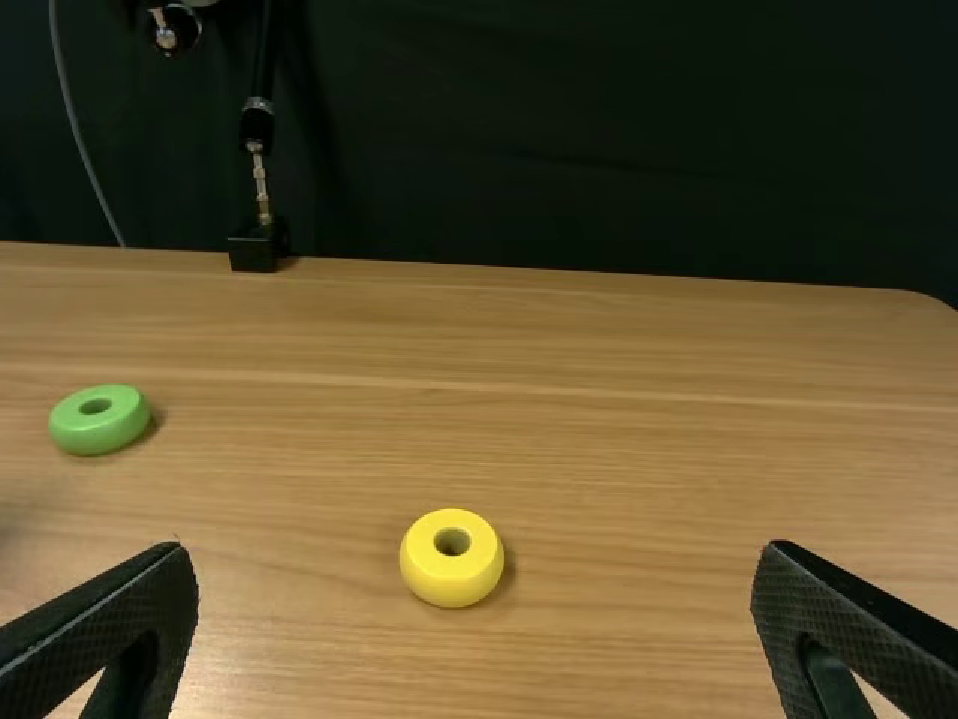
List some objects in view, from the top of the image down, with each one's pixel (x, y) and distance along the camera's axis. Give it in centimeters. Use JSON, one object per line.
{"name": "green ring", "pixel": [99, 420], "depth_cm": 33.8}
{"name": "yellow ring", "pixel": [451, 557], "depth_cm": 26.2}

